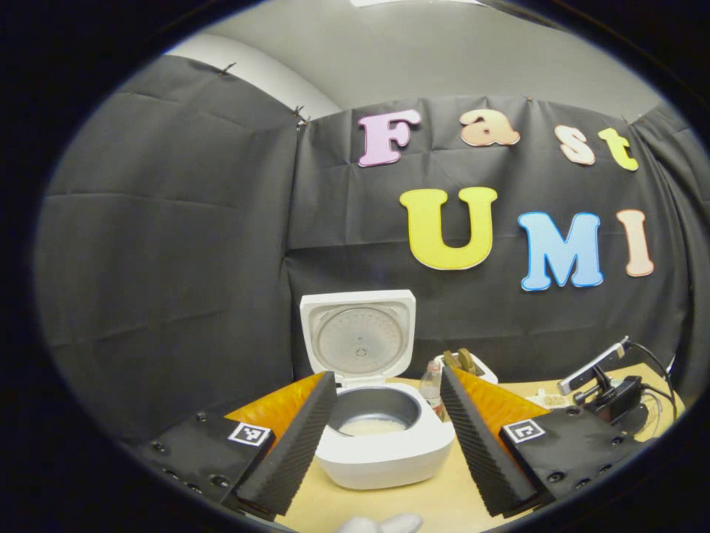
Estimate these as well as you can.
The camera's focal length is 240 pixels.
viewer distance to pixel (398, 263) (mm): 877
viewer distance to pixel (542, 175) (mm): 634
viewer distance to pixel (443, 121) (mm): 826
viewer distance to pixel (255, 235) (mm): 923
viewer distance to pixel (355, 276) (mm): 947
viewer distance to pixel (361, 133) (mm): 994
